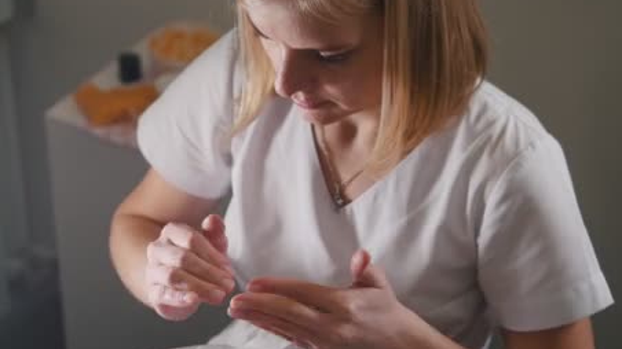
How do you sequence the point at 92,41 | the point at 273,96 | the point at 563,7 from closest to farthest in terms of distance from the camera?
the point at 273,96, the point at 563,7, the point at 92,41

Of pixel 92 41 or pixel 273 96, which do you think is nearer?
pixel 273 96

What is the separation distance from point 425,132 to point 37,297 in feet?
4.21

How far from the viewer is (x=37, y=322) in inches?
86.1

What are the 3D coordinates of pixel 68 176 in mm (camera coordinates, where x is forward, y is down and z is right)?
(1741, 3, -373)

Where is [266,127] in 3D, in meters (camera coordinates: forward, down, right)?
(1.28, -0.05, -0.05)

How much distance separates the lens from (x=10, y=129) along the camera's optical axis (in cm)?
209

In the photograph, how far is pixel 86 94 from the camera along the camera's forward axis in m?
1.70

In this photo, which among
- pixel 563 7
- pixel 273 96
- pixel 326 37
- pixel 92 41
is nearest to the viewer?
pixel 326 37

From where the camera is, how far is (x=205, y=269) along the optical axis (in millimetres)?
1105

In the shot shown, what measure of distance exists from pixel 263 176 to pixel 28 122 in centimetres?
96

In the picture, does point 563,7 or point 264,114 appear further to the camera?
point 563,7

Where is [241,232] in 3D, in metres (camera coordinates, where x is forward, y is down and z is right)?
(1.31, 0.07, -0.08)

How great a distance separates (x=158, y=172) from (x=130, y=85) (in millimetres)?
381

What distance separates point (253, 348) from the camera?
1.34 meters

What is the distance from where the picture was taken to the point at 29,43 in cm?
202

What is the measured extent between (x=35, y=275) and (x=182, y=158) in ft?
3.29

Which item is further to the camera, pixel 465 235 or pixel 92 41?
pixel 92 41

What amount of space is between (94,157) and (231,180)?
1.38ft

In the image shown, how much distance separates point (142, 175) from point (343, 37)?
2.38 feet

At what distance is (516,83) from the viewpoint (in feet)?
5.45

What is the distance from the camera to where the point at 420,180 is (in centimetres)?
119

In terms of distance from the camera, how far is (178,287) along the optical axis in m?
1.11
